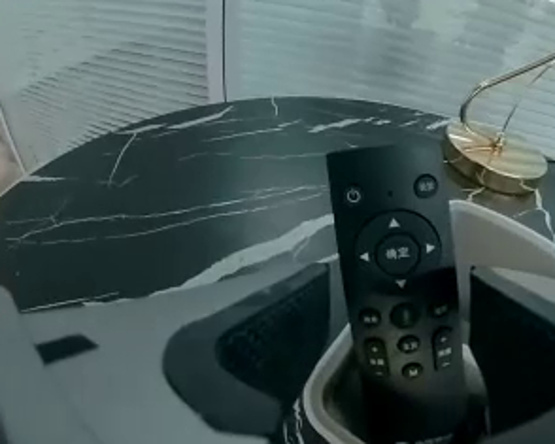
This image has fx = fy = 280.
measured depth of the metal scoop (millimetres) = No metal scoop visible
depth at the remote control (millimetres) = 103
